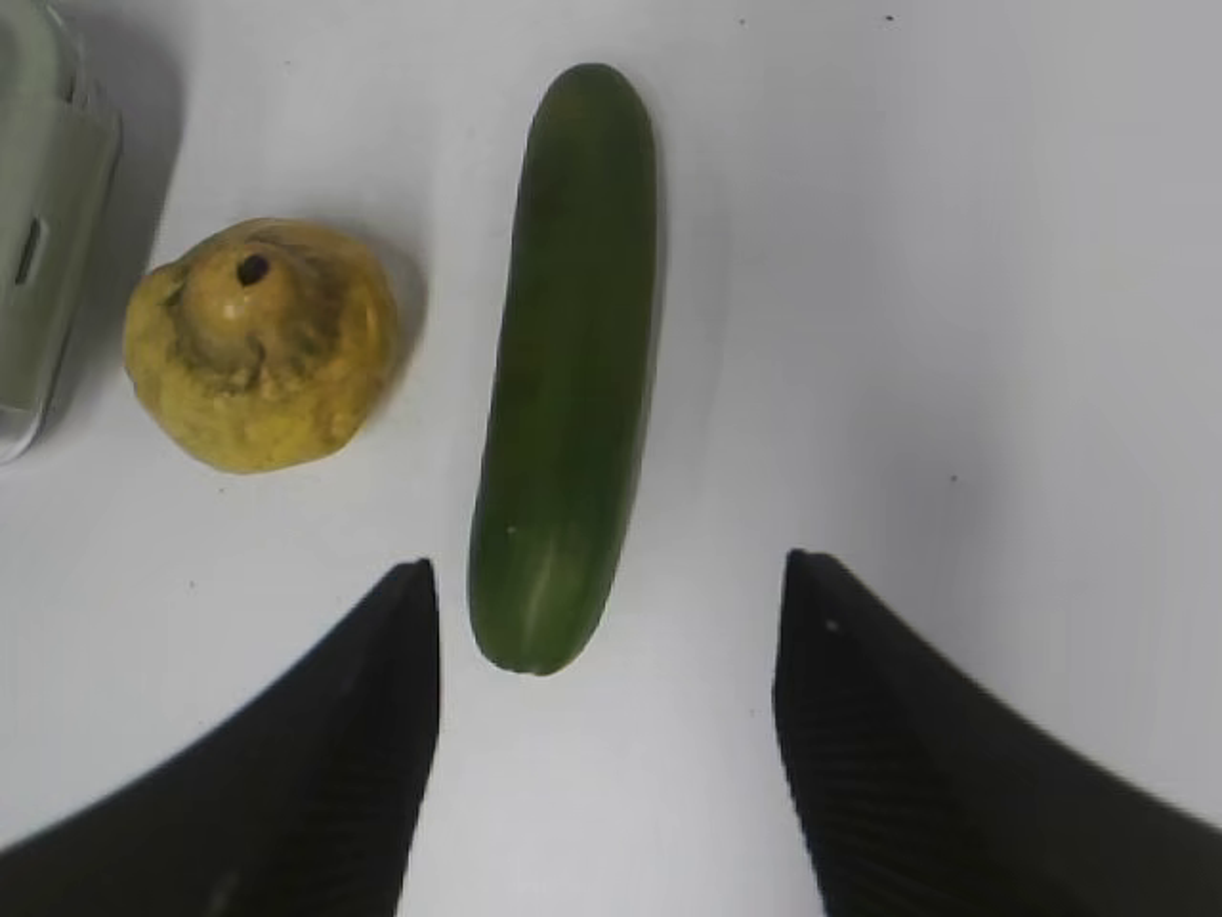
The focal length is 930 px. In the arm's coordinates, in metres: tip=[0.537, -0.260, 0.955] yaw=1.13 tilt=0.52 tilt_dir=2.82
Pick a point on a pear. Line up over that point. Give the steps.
Pear: pixel (256, 344)
Where the gripper would land: (632, 555)
Offset right in the picture ≈ -0.087 m
Offset up in the picture ≈ 0.054 m
Picture right, in the arm's axes = (cos(yaw), sin(yaw)) = (cos(1.13), sin(1.13)) = (0.427, 0.904)
Picture up, in the arm's axes = (-sin(yaw), cos(yaw)) = (-0.904, 0.427)
Move = offset right * picture right + offset up * picture up = -0.087 * (0.427, 0.904) + 0.054 * (-0.904, 0.427) = (-0.086, -0.056) m
New position = tip + move = (0.537, -0.260) + (-0.086, -0.056) = (0.451, -0.316) m
Distance to move = sqrt((-0.086)^2 + (-0.056)^2) = 0.103 m
Lined up already (within 0.02 m)? 0.103 >= 0.02, so no
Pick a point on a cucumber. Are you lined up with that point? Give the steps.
Cucumber: pixel (568, 363)
Where the gripper would land: (632, 555)
Offset right in the picture ≈ -0.016 m
Offset up in the picture ≈ 0.052 m
Picture right, in the arm's axes = (cos(yaw), sin(yaw)) = (cos(1.13), sin(1.13)) = (0.427, 0.904)
Picture up, in the arm's axes = (-sin(yaw), cos(yaw)) = (-0.904, 0.427)
Move = offset right * picture right + offset up * picture up = -0.016 * (0.427, 0.904) + 0.052 * (-0.904, 0.427) = (-0.054, 0.008) m
New position = tip + move = (0.537, -0.260) + (-0.054, 0.008) = (0.483, -0.252) m
Distance to move = sqrt((-0.054)^2 + 0.008^2) = 0.055 m
Lined up (within 0.02 m)? 0.055 >= 0.02, so no
